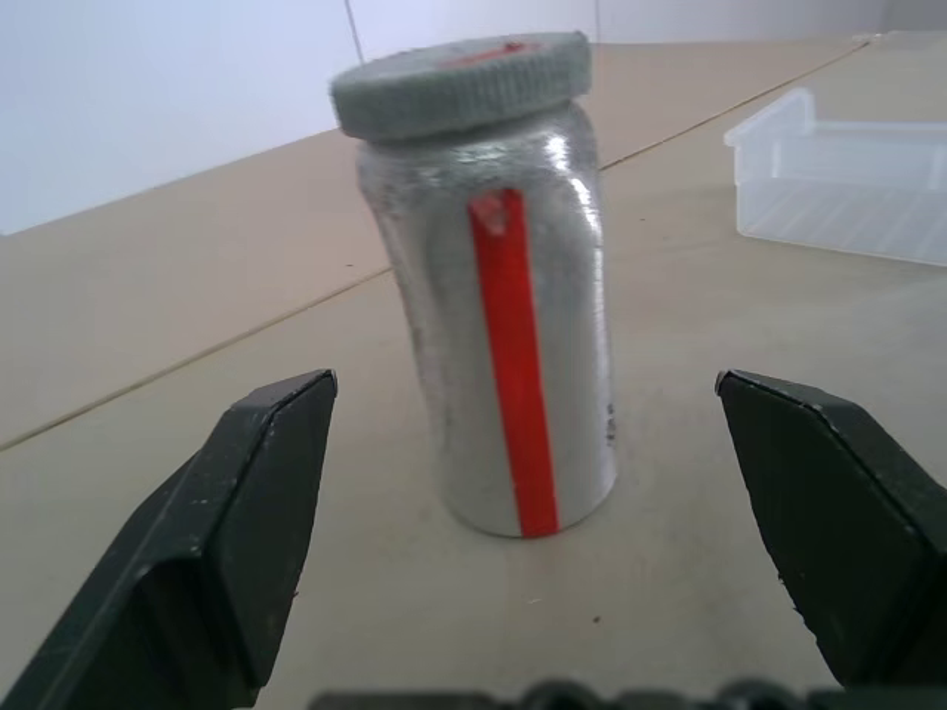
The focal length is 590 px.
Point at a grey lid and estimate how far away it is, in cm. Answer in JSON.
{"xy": [460, 86], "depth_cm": 9.8}
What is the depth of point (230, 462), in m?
0.066
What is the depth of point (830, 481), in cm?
7.2
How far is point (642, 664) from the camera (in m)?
0.117
